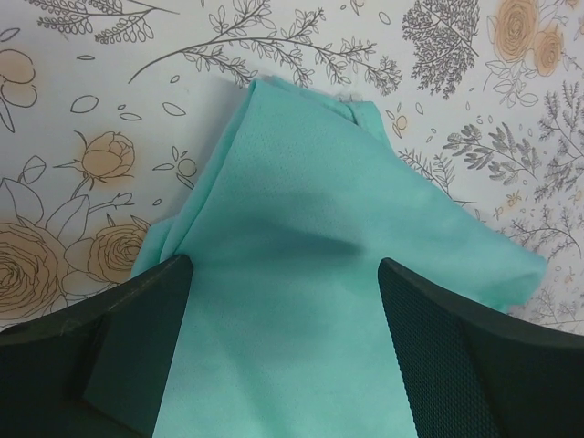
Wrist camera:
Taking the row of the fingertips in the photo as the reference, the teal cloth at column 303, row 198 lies above it.
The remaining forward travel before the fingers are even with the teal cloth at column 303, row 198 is 2 centimetres.
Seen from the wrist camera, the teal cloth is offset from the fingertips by 1 centimetre to the right.
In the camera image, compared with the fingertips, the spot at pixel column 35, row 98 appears higher.
